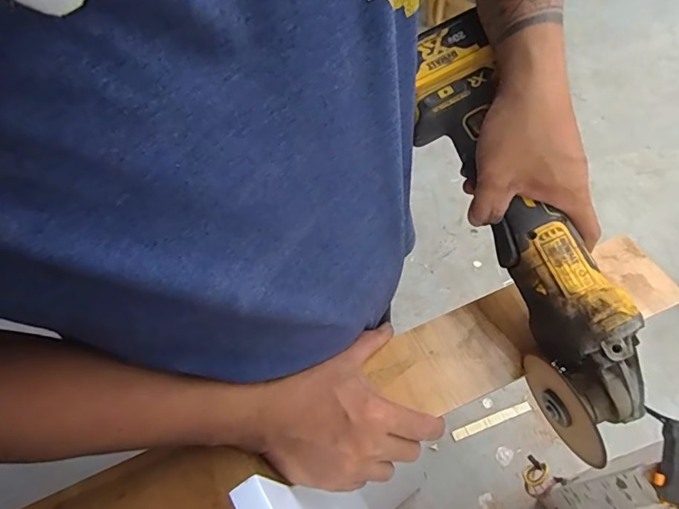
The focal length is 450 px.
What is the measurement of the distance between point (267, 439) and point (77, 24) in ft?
0.98

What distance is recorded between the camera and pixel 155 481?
382 mm

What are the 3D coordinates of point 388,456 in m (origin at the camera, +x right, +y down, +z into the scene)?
(0.039, 0.160, 0.352)

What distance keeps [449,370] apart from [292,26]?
30.8cm

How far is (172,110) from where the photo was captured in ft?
0.64

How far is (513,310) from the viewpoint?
420 mm

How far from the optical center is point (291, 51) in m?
0.21

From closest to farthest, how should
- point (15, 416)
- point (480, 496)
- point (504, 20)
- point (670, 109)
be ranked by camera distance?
1. point (15, 416)
2. point (504, 20)
3. point (480, 496)
4. point (670, 109)

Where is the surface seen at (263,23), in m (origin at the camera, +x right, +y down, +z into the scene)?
(-0.034, -0.103, 0.199)

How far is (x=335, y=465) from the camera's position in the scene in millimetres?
341

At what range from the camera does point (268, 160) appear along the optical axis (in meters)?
0.24

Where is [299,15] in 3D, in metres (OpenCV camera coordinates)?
(-0.019, -0.109, 0.205)

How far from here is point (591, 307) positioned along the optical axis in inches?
13.09

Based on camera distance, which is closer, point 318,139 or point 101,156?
point 101,156

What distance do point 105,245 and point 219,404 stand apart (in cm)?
18.8

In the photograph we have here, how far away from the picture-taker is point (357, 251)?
1.103 ft

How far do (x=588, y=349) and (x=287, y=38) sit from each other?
29.3cm

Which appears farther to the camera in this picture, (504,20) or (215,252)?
(504,20)

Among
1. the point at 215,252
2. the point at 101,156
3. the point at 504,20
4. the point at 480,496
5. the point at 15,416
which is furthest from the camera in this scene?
the point at 480,496

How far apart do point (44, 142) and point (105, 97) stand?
1.10 inches

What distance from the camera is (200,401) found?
1.121 feet

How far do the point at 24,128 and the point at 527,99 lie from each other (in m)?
0.31

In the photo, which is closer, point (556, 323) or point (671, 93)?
point (556, 323)
